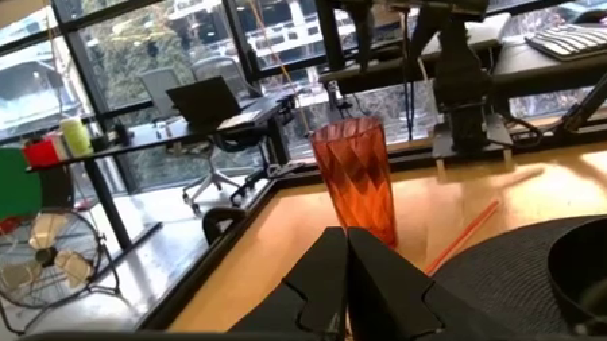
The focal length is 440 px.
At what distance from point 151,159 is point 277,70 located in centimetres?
133.9

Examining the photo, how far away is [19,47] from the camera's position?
153.00 inches

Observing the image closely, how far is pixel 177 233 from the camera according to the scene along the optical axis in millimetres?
3096

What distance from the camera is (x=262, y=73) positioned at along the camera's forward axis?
3.512 metres

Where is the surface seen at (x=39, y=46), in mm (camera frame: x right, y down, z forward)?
(-2325, -1093, 3829)

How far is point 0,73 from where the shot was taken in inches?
158.28

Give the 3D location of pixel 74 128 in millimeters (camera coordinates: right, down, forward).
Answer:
(-1303, -238, 2481)

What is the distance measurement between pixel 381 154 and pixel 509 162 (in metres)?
0.289

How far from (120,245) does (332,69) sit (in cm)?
237.5

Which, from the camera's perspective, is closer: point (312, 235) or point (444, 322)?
point (444, 322)

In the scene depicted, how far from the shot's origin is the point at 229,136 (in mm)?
2337

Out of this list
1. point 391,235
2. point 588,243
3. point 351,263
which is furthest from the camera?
point 391,235

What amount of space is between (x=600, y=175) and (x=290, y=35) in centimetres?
302.8

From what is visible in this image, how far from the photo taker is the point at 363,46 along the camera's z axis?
526 millimetres

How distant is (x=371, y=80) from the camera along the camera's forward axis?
43.67 inches

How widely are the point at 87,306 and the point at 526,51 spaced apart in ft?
8.159

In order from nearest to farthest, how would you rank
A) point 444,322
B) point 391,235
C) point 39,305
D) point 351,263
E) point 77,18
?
point 444,322
point 351,263
point 391,235
point 39,305
point 77,18

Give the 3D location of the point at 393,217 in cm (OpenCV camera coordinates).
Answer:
(11.5, 6.0, 55.7)

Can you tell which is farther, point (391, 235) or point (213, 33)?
point (213, 33)

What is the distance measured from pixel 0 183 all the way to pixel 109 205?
124.7cm

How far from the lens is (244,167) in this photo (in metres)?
3.537

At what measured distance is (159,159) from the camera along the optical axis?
12.322ft

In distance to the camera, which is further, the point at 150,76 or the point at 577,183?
the point at 150,76
